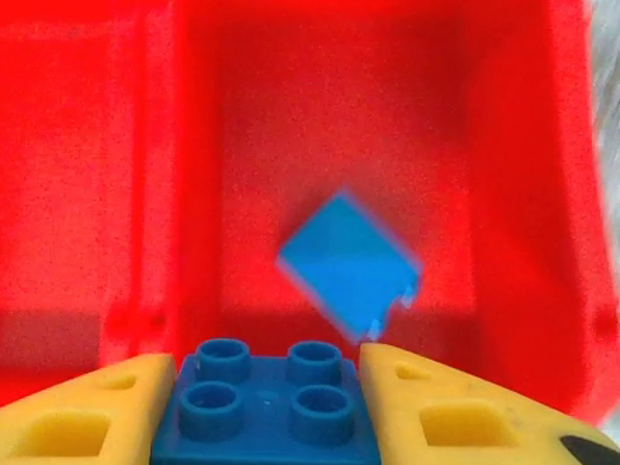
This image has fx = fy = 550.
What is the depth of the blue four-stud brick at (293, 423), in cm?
6.9
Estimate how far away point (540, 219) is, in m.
0.157
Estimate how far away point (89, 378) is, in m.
0.079
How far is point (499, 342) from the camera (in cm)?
18.8
